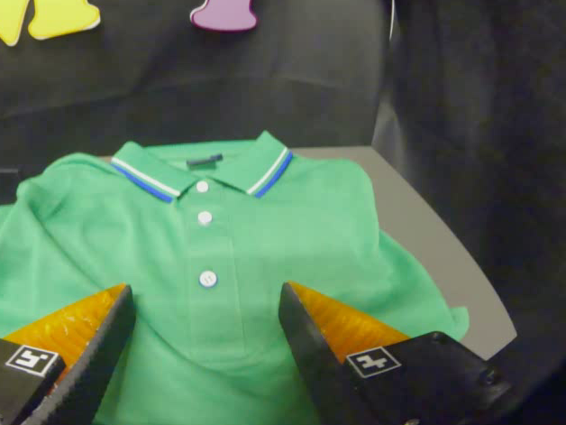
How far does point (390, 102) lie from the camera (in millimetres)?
624

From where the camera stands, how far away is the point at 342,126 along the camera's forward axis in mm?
684

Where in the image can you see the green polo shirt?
(187, 271)

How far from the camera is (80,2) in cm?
27.0

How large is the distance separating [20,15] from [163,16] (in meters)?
0.290

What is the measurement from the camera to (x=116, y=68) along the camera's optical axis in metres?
0.417

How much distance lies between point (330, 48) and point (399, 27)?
19.3cm

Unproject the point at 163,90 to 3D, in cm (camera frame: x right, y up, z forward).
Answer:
(-22.9, 27.6, 49.2)

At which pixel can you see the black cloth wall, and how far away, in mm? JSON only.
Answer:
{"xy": [169, 72], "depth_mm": 469}

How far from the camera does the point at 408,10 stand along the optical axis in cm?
43.8

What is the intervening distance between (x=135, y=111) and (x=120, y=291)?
519 mm

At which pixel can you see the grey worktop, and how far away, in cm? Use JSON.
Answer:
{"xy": [422, 226], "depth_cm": 24.1}

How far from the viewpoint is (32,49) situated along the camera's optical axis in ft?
0.977

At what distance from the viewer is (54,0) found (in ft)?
0.782

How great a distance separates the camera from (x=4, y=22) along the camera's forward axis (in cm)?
21.0

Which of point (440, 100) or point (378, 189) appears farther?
point (440, 100)

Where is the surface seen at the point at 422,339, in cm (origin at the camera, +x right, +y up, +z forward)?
(5.3, -5.3, 8.4)

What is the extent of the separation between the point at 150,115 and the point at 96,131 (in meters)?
0.125

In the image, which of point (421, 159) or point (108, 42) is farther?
point (421, 159)

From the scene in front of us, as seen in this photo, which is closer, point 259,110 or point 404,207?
point 404,207
